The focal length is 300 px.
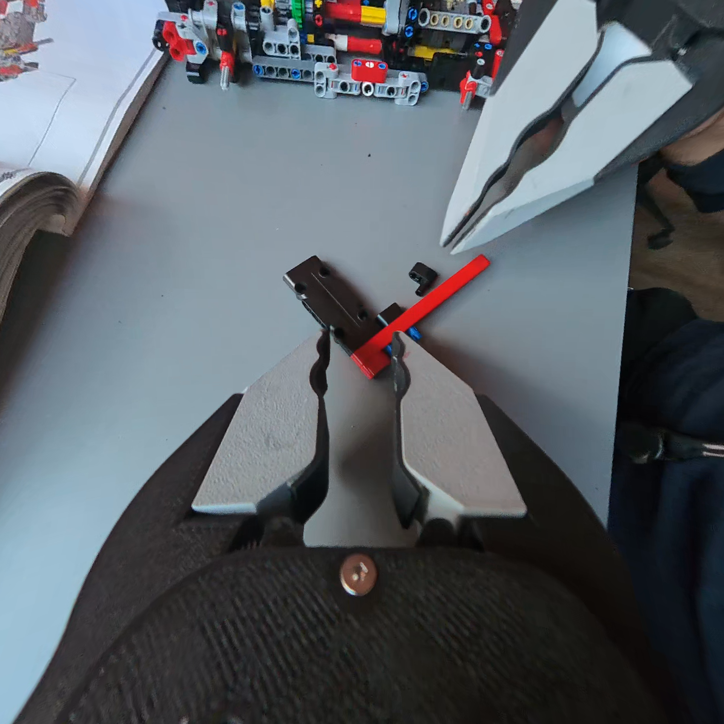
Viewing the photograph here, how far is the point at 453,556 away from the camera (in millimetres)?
52

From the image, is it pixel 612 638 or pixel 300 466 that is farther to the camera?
pixel 300 466

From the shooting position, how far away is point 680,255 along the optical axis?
114.5 centimetres

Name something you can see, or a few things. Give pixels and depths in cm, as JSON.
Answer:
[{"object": "small red two-hole connector", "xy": [369, 70], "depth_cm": 19.7}, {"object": "open instruction booklet", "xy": [51, 117], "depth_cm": 17.2}, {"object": "grey table", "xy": [235, 188], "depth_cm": 18.1}]

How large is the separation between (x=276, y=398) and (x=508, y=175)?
224 millimetres

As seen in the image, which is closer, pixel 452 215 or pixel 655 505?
pixel 452 215

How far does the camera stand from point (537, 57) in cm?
12.8

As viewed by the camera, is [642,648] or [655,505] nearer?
[642,648]

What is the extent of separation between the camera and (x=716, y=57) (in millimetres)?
114

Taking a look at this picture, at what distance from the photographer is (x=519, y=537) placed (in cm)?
5.9

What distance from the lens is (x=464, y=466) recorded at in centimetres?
7.2

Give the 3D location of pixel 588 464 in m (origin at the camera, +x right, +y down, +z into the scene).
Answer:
(0.118, 0.054, 0.159)

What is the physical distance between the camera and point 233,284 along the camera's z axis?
0.164 m

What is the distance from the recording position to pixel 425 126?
0.214 metres

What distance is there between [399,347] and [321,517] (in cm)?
8.5

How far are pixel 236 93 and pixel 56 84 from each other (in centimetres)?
10.0

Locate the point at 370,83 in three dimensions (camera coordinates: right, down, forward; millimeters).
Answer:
(6, -187, 204)
